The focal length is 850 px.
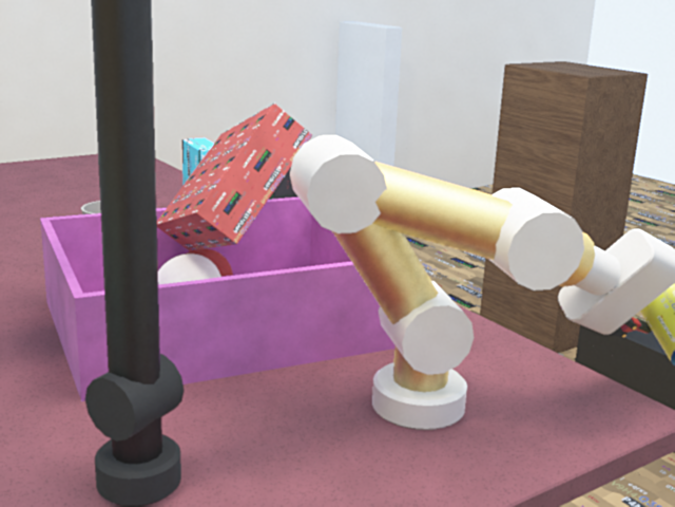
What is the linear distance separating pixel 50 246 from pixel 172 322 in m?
0.230

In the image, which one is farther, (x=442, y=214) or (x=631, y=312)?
(x=631, y=312)

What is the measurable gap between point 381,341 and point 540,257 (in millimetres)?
325

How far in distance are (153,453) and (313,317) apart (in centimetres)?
30.6

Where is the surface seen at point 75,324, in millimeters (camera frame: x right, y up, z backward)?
(-276, -75, -892)

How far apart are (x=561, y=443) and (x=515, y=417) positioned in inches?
2.44

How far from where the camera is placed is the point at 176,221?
41.57 inches

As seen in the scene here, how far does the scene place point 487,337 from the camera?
1.112 meters

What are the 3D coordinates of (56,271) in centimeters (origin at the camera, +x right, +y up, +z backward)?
(-33.6, -2.2, -101.3)

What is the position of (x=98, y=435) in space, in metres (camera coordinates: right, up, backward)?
(-0.240, -0.182, -0.849)

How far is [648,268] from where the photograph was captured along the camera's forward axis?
86.1 cm

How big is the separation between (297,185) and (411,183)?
109mm

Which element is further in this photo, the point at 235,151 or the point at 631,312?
the point at 235,151

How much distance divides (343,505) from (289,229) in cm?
59.1

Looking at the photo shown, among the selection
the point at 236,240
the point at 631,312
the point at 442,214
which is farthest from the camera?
the point at 236,240

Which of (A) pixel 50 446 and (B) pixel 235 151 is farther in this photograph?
(B) pixel 235 151

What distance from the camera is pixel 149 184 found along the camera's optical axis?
67.1 centimetres

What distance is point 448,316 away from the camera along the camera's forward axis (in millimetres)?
851

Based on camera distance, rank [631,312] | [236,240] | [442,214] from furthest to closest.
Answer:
[236,240], [631,312], [442,214]

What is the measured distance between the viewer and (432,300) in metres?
0.858

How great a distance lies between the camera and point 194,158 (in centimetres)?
133.2

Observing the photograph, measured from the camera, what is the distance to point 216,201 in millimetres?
966

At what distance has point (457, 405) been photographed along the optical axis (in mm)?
887
